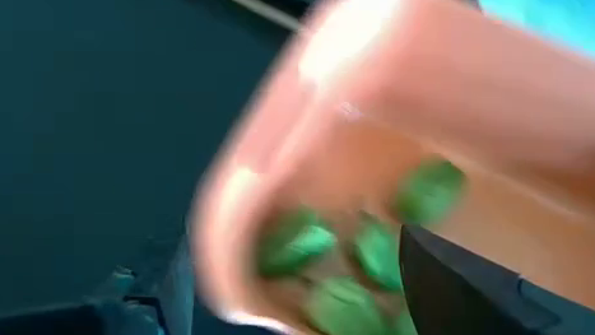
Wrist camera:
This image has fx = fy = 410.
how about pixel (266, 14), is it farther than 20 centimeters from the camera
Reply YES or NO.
YES.
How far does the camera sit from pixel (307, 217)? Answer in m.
0.206 meters.
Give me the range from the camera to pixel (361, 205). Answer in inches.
8.7 inches.
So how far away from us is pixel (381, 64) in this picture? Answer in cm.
21.1 centimeters.
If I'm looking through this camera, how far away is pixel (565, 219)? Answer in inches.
8.9 inches.
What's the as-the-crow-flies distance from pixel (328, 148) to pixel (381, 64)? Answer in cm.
5.2 centimeters.
